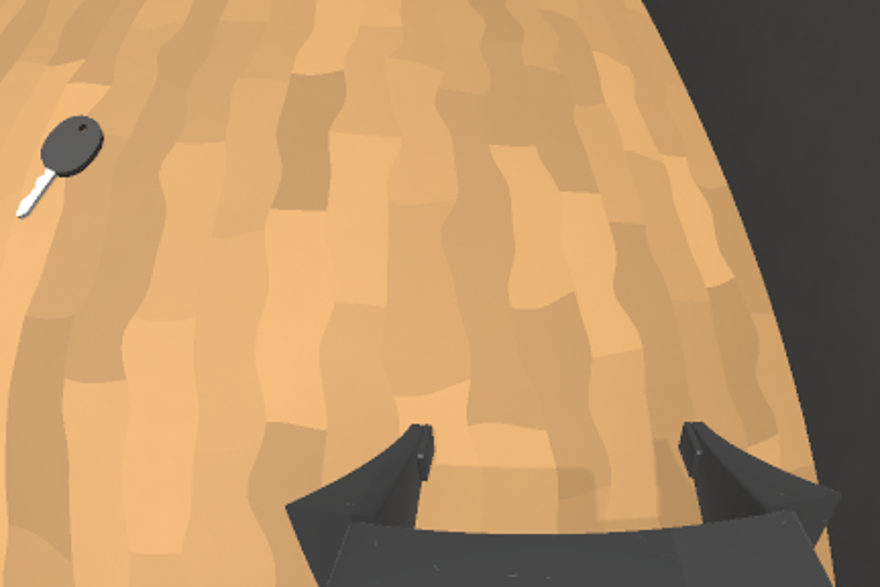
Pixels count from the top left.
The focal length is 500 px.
> Vertical offset of the key w.r.t. gripper axis, tool frame. No need to be exact. Spell it out.
three inches up
> how much the gripper must go left-right, up-down and front-back for touching the point at x=337, y=367? No need to be exact. Spell it out.
three inches left, one inch up and zero inches forward
> How should I move, left or right, to get my gripper in line with the key?
left
> The point at x=516, y=217, relative to the gripper: left side or right side?
left
